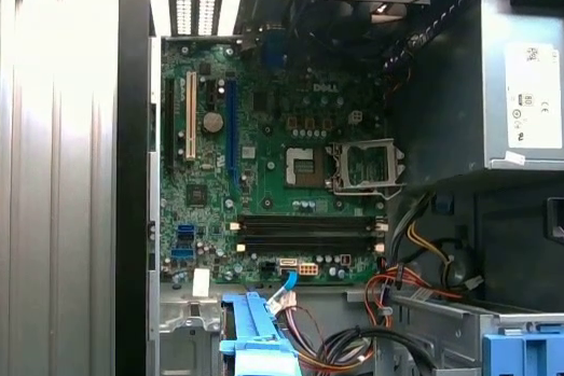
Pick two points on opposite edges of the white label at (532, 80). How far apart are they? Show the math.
Actual size ≈ 7.8 cm
Edge pixels: (531, 44), (535, 148)
Apparent size = √((535 - 531)² + (148 - 44)²) = 104 px
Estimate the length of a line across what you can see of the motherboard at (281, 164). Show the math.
Actual size ≈ 21.8 cm
Edge pixels: (281, 68), (281, 279)
Apparent size = 279 - 68 = 211 px
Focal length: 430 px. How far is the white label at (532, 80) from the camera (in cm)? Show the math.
Depth = focal length × actual size / apparent size = 430 × 7.8 / 104 = 32.2 cm
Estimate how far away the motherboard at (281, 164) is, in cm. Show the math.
Depth = focal length × actual size / apparent size = 430 × 21.8 / 211 = 44.4 cm
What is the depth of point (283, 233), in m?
0.43
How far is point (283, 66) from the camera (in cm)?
43.8
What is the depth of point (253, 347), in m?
0.14
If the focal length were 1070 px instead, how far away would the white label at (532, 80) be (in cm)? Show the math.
Depth = focal length × actual size / apparent size = 1070 × 7.8 / 104 = 80.2 cm
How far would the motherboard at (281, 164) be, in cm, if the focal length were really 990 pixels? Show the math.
Depth = focal length × actual size / apparent size = 990 × 21.8 / 211 = 102.3 cm
